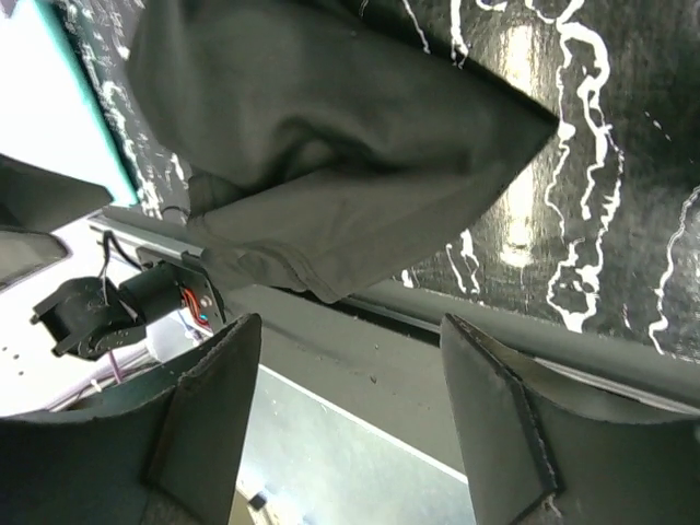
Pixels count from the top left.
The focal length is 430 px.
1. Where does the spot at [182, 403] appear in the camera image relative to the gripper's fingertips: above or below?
Below
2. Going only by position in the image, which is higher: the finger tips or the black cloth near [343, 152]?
The black cloth near [343, 152]
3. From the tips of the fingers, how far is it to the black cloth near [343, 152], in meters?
Approximately 0.12 meters
